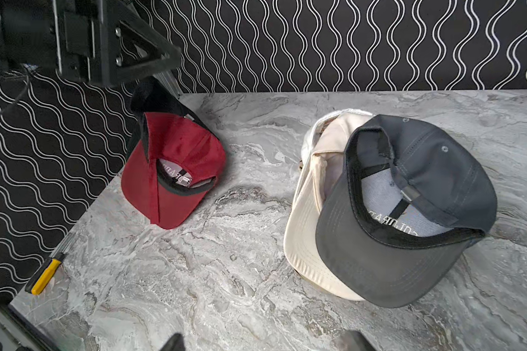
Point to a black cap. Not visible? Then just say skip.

(152, 99)

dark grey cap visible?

Yes

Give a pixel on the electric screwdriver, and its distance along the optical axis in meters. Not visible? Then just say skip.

skip

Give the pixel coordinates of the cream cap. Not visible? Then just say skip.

(310, 213)

